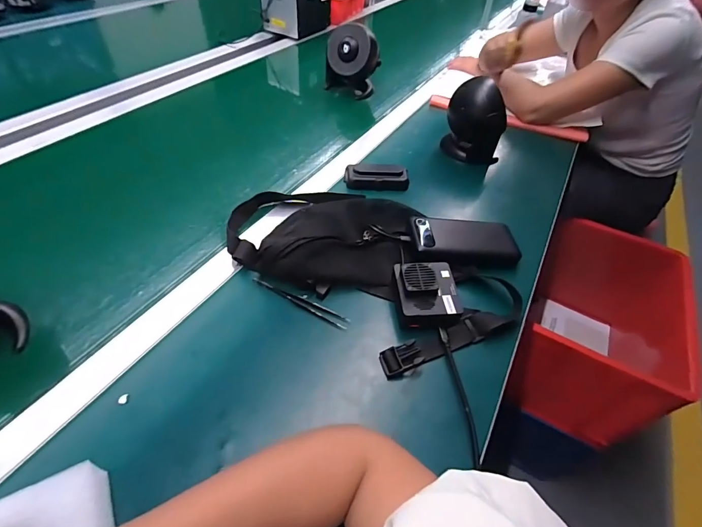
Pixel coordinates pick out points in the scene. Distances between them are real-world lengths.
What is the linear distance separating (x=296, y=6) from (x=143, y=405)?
103.8 centimetres

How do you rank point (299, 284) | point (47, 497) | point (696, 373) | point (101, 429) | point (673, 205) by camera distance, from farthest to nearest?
1. point (673, 205)
2. point (696, 373)
3. point (299, 284)
4. point (101, 429)
5. point (47, 497)

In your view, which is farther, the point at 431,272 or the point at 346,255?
the point at 346,255

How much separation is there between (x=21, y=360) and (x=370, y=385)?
359 millimetres

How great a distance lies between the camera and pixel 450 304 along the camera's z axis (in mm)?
425

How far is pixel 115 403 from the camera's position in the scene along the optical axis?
1.201 feet

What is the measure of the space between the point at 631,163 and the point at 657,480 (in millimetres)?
841

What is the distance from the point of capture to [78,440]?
13.44 inches

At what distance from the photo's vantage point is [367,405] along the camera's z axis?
388 mm

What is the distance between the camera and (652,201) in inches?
36.51

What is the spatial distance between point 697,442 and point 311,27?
5.377ft

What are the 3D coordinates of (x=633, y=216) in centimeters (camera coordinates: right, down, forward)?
(74.7, -12.4, 95.0)

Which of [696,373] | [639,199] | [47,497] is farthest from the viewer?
[639,199]

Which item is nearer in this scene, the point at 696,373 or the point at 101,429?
the point at 101,429

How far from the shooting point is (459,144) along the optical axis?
728 mm

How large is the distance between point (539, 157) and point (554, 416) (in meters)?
0.575

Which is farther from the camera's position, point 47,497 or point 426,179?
point 426,179

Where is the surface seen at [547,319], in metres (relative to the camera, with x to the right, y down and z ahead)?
(0.544, 0.156, 1.006)

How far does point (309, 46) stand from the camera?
1.150 m

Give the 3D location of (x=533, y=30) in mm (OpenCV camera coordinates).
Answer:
(486, -620, 969)

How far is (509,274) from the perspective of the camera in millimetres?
507

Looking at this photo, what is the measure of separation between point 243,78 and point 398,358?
1.032 m

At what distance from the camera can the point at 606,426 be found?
69.0cm
